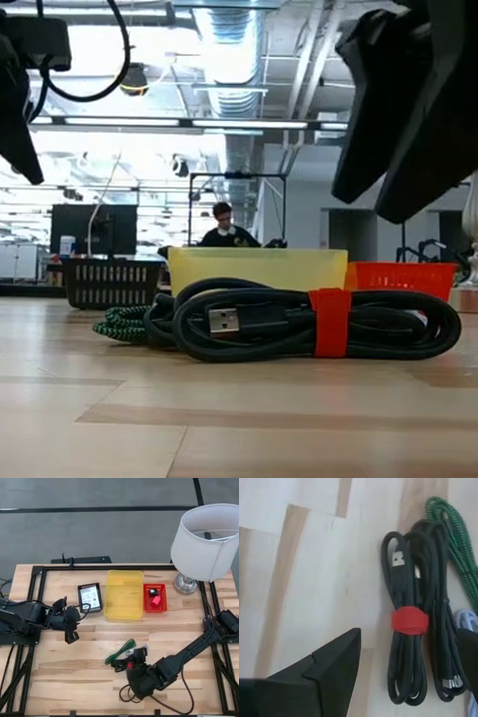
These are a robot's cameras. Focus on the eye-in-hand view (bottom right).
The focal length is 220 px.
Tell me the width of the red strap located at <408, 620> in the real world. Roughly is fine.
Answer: About 0.03 meters
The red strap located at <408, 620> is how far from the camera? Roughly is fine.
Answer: About 0.15 meters
